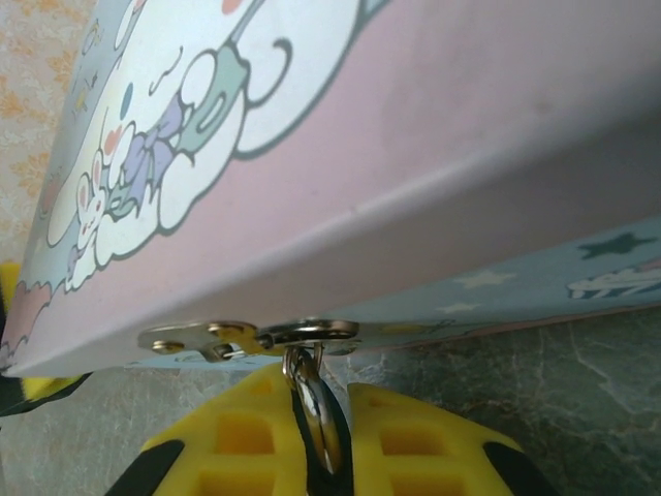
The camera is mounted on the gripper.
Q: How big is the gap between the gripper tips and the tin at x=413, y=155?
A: 7.5 centimetres.
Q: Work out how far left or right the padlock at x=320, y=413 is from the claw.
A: 0.3 centimetres to the left.
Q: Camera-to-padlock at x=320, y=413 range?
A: 7.0 centimetres.
